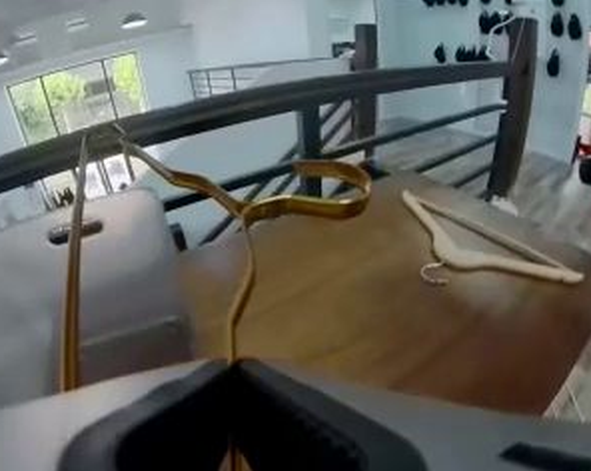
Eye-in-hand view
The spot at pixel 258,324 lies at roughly 466 mm from the camera.
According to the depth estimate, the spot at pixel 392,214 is 714 mm from the camera.
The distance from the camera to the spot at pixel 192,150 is 2056 mm.
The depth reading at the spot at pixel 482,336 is 424 mm.
